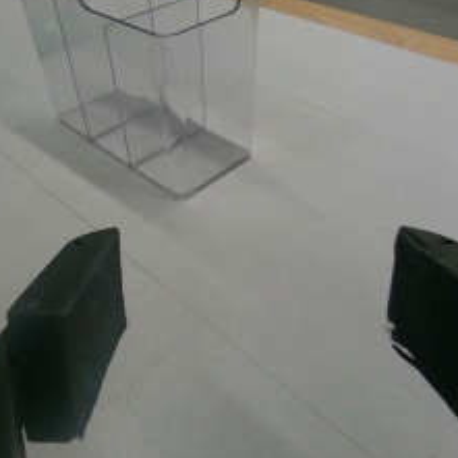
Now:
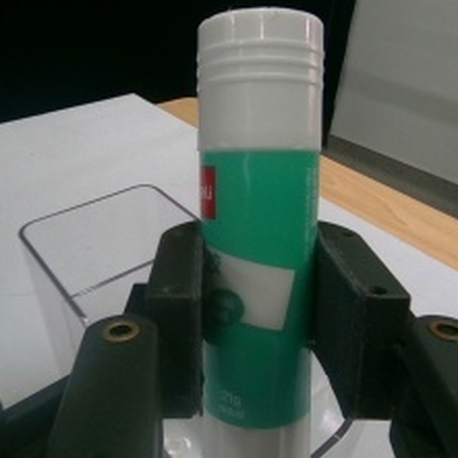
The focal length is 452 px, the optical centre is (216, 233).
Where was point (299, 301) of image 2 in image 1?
moved
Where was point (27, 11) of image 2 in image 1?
out of view
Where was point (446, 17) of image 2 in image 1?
out of view
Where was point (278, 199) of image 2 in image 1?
out of view
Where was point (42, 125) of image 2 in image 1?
out of view
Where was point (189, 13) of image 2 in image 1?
out of view
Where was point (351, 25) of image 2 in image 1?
out of view
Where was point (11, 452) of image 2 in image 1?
on the gripper
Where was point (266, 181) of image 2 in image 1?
out of view
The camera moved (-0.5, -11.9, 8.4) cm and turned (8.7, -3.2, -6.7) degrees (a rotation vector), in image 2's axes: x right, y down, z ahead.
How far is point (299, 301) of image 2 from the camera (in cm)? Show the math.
In image 1: it moved, so can't triangulate
Depth by eye ≈ 9.1 cm
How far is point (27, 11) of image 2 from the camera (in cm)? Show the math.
In image 1: out of view, so can't triangulate
Depth by eye ≈ 75.1 cm
